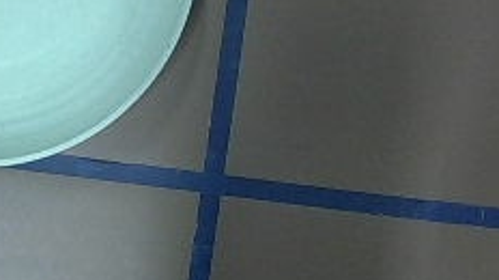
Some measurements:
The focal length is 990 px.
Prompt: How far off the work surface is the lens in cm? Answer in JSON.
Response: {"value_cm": 47.4}

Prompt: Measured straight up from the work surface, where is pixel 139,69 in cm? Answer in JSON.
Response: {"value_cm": 2.1}

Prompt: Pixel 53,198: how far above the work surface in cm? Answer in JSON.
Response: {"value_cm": 0.0}

